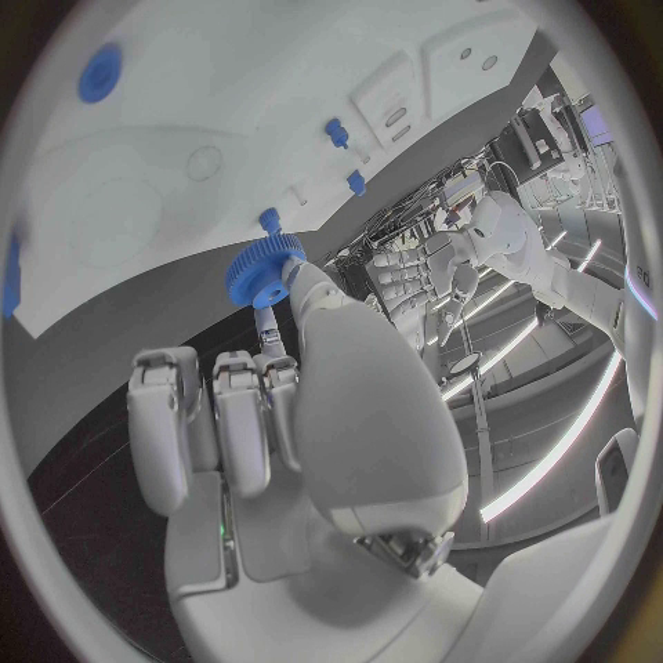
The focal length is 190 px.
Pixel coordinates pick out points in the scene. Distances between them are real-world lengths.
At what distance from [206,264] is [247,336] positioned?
66.8cm

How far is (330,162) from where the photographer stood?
6.46 inches

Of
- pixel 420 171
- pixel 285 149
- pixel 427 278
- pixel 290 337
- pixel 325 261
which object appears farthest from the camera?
pixel 290 337

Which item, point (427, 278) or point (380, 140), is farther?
point (427, 278)

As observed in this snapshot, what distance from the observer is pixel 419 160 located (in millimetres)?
286

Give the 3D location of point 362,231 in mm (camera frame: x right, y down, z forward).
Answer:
(139, -300, 653)

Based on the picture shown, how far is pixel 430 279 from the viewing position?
270 millimetres

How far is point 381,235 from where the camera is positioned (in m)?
0.705

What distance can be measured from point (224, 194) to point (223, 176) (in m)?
0.017

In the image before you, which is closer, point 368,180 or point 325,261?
point 368,180

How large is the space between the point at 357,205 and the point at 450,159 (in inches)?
12.72

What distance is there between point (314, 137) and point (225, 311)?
39.1cm

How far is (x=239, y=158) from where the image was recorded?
97 mm

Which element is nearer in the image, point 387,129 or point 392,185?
point 387,129

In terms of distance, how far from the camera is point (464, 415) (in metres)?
2.717

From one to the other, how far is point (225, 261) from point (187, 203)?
0.123 m

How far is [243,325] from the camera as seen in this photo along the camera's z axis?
31.70 inches

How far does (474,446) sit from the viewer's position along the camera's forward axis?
218.3 centimetres

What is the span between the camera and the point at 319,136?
0.398 ft

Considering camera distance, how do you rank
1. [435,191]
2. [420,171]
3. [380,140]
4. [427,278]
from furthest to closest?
[435,191] → [420,171] → [427,278] → [380,140]

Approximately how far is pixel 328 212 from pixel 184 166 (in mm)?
247

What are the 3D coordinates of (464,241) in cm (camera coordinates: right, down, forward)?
(22.5, -11.7, 23.8)

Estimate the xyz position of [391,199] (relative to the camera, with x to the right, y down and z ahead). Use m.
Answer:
(0.186, -0.297, 0.456)
